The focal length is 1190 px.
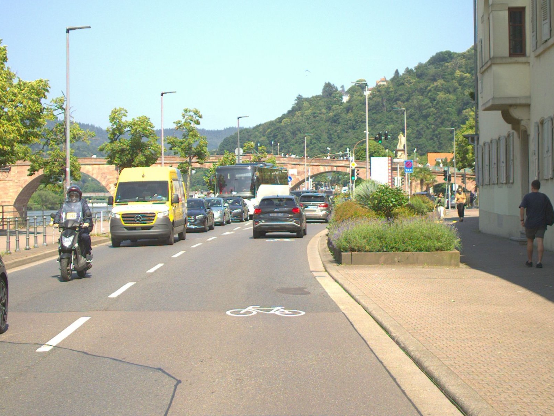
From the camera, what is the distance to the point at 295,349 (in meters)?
11.6

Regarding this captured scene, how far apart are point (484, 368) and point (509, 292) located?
7993 millimetres

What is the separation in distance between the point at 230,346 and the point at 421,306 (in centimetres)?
455

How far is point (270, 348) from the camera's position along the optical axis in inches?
456

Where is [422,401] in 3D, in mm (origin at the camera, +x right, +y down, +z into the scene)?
(1082, 1427, 8809)

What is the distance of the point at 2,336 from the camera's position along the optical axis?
1247 centimetres

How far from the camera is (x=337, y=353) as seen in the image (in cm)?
1148

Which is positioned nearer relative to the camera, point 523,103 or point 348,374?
point 348,374

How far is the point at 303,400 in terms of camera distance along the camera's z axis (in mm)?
8734

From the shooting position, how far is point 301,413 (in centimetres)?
833

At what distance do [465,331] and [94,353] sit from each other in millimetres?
4060

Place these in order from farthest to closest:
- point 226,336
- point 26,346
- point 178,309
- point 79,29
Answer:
point 79,29 > point 178,309 > point 226,336 > point 26,346

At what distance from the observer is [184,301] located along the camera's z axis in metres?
16.7

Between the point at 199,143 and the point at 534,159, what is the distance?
47371mm

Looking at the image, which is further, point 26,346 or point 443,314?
point 443,314

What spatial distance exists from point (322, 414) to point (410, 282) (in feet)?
38.1

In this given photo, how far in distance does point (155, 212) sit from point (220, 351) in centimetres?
2621

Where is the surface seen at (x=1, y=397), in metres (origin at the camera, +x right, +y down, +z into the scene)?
(-2.01, 1.37, 8.66)

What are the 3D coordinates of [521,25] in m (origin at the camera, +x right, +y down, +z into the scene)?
(6.47, -4.78, 31.42)

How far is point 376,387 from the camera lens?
30.7 ft

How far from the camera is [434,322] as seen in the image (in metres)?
13.7

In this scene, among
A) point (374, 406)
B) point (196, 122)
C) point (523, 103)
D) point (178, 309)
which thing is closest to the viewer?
point (374, 406)

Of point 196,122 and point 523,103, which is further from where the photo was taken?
point 196,122
